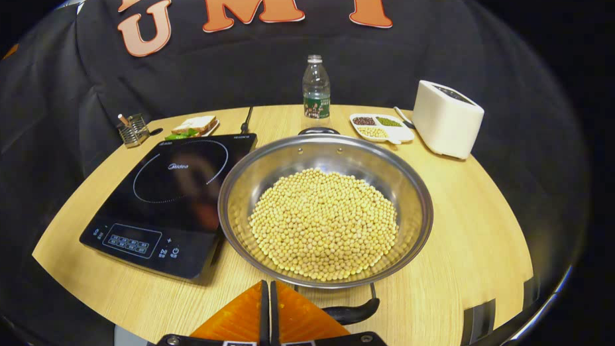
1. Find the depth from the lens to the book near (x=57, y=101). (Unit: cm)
can't see any book
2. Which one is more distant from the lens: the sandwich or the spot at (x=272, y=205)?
sandwich
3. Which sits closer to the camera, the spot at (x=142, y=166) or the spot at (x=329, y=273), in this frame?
spot at (x=329, y=273)
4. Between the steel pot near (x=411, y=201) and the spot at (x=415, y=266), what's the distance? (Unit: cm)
9.6
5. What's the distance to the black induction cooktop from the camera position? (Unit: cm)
26.5
